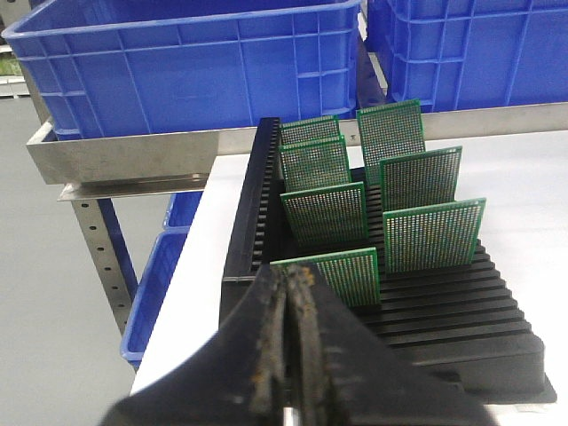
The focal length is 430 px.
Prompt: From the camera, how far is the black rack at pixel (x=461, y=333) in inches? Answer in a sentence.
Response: The range from the camera to the black rack at pixel (x=461, y=333) is 10.5 in.

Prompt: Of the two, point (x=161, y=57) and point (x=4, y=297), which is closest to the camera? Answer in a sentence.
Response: Comparing how far point (x=161, y=57) and point (x=4, y=297) are from the camera, the nearer is point (x=161, y=57).

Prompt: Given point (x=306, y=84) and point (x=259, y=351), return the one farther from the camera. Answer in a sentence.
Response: Of point (x=306, y=84) and point (x=259, y=351), the one sitting further away is point (x=306, y=84).

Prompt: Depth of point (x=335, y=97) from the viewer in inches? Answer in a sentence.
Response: Measured from the camera, point (x=335, y=97) is 22.2 in away.

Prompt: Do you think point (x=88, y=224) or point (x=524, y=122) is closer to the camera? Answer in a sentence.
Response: Measured from the camera, the closer of point (x=88, y=224) and point (x=524, y=122) is point (x=524, y=122).

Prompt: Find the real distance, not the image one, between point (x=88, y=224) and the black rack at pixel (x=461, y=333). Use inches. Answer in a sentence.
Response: Going straight from point (x=88, y=224) to the black rack at pixel (x=461, y=333) covers 28.8 in.

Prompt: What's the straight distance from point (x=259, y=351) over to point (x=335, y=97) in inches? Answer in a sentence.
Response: The Euclidean distance from point (x=259, y=351) to point (x=335, y=97) measures 20.4 in.

